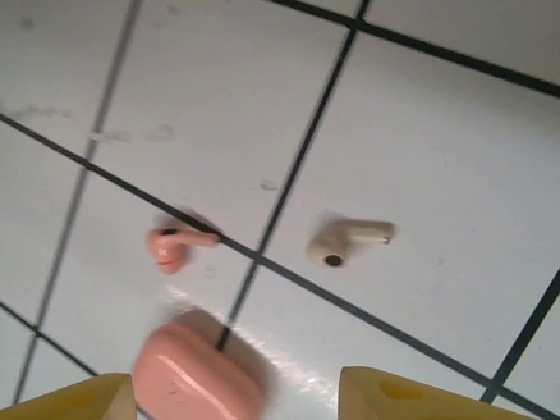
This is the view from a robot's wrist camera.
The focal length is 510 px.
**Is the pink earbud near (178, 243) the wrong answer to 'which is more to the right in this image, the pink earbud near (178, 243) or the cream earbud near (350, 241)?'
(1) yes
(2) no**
1

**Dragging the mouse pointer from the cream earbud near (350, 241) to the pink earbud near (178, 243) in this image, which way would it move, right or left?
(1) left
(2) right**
1

